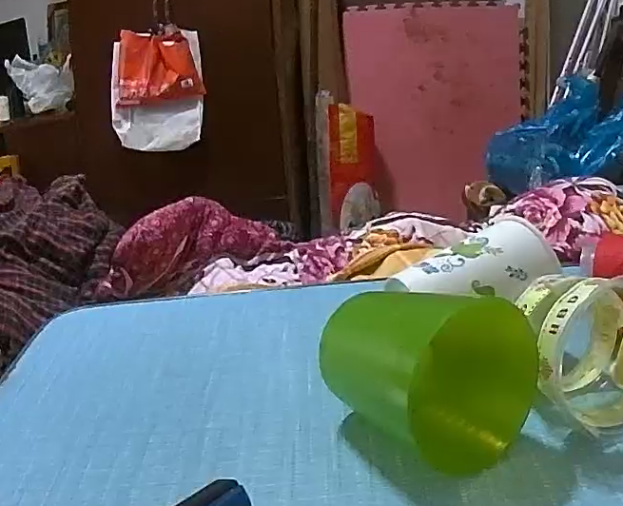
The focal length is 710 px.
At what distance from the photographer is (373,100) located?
2.89 m

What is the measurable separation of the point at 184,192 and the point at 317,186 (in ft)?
1.71

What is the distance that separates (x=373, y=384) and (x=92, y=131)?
254.7cm

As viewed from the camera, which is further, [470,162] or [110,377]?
[470,162]

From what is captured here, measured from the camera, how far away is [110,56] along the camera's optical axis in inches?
99.54

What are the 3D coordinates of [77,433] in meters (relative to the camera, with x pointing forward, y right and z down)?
(0.354, -0.128, 0.090)

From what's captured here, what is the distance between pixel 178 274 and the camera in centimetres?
131.5

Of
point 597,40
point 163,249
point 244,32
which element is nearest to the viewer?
point 163,249

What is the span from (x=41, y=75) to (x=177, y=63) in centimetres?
66.9

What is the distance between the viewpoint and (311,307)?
1.562ft

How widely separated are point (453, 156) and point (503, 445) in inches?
107.20

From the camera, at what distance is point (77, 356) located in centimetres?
44.3

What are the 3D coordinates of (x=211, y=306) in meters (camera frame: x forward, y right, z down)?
(0.498, -0.071, 0.037)

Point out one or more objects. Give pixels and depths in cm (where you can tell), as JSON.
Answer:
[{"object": "blue table", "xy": [177, 412], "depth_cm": 36.3}, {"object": "green cup", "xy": [434, 379], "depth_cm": 26.5}, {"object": "clear yellowish cup", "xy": [610, 360]}, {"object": "white printed cup", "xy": [481, 269], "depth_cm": 36.2}]

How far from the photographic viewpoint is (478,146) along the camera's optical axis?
290.8 centimetres

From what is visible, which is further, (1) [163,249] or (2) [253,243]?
(2) [253,243]

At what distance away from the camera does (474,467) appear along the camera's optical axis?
283mm

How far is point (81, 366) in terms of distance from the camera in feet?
1.40
